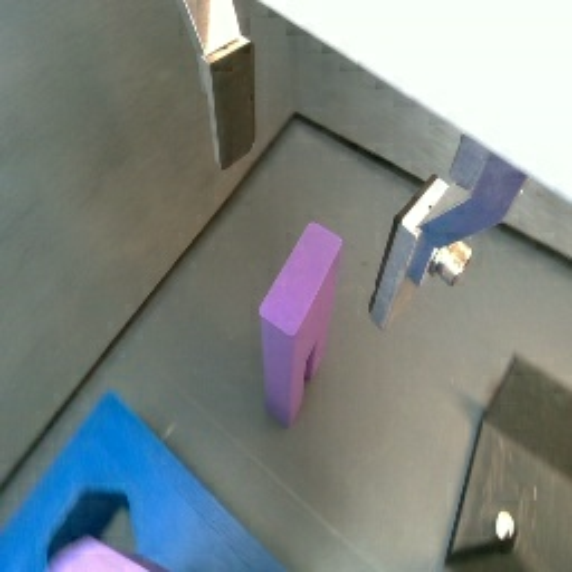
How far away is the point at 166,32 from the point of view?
290mm

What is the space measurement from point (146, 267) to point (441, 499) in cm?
24.8

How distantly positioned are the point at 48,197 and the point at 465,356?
316 mm

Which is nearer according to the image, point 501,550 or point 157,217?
point 501,550

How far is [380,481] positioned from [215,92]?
20.1cm

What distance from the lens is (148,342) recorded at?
0.27 metres

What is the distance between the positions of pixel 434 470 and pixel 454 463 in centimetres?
1.5

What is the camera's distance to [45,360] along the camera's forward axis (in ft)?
0.78

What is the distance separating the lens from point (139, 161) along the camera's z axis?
277mm

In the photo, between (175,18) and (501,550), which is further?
(175,18)

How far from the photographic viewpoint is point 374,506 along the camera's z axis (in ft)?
0.73

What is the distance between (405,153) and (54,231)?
1.005ft

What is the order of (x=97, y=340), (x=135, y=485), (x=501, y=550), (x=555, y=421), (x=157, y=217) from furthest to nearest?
(x=157, y=217) → (x=97, y=340) → (x=555, y=421) → (x=135, y=485) → (x=501, y=550)

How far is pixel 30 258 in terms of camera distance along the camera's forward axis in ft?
0.76

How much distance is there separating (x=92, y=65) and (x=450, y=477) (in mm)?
332

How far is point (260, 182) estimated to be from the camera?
34.9cm

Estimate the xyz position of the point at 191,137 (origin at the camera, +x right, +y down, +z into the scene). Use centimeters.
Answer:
(-7.7, -9.9, 30.5)

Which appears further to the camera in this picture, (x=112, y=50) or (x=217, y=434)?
(x=112, y=50)

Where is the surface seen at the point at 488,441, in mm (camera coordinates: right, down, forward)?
(141, 77, 234)

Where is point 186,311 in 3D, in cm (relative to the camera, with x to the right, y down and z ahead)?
(-7.5, 1.4, 28.5)

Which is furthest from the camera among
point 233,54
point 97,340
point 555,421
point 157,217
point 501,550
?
point 157,217

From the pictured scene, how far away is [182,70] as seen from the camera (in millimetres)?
300

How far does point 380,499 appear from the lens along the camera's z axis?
0.737 feet
